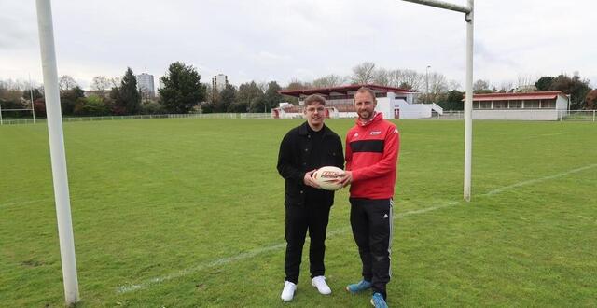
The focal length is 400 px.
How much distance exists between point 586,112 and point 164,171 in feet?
152

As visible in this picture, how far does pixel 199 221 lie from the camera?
6.28m

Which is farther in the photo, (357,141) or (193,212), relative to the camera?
(193,212)

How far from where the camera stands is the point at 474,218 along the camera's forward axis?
6082mm

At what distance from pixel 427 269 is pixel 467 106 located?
3.71m

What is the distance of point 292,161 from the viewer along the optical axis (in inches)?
145

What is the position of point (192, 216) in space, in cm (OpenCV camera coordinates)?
(-176, 103, 662)

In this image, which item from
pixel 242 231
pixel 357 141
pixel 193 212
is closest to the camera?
pixel 357 141

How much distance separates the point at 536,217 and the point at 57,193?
6.34m

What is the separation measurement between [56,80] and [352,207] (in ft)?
9.17

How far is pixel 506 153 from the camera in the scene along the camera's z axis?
1423 centimetres

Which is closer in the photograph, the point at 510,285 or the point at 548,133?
the point at 510,285

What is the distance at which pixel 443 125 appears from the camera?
34.6m

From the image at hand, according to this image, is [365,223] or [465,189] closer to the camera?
[365,223]

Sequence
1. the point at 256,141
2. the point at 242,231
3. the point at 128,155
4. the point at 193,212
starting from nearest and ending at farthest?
the point at 242,231 → the point at 193,212 → the point at 128,155 → the point at 256,141

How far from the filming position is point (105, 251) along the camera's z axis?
5.01m

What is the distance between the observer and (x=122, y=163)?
1327 centimetres

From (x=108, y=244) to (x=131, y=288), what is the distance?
1648 mm

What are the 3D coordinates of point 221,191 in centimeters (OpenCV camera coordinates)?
(-165, 81, 855)

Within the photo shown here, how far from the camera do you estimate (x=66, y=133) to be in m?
32.8

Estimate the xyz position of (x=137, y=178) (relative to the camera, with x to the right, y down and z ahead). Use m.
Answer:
(-4.20, 0.65, 10.38)

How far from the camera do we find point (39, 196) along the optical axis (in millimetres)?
8484

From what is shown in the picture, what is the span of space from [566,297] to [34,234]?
21.8 ft
